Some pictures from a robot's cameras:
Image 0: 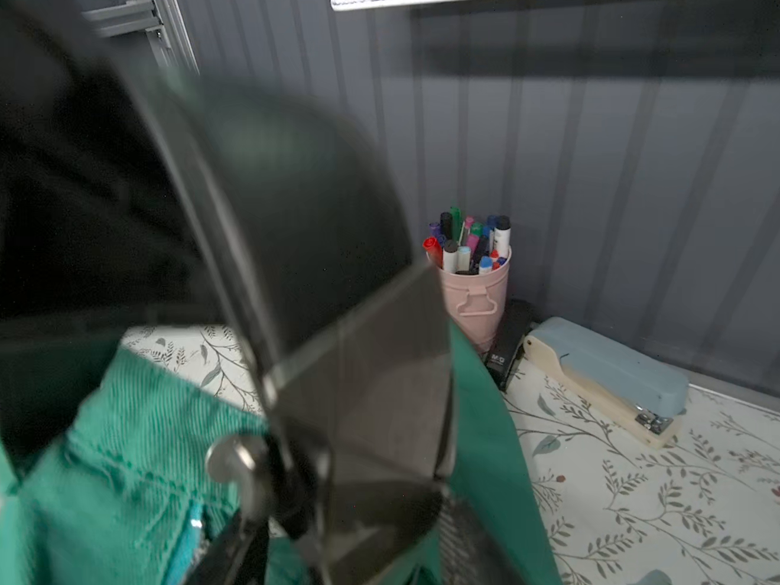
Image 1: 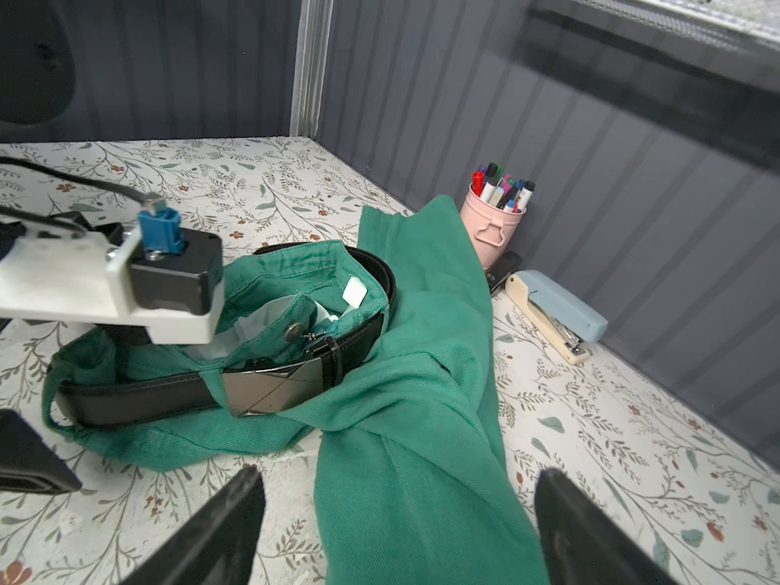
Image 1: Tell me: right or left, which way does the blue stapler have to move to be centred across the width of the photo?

left

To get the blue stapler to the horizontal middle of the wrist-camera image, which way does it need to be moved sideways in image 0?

left

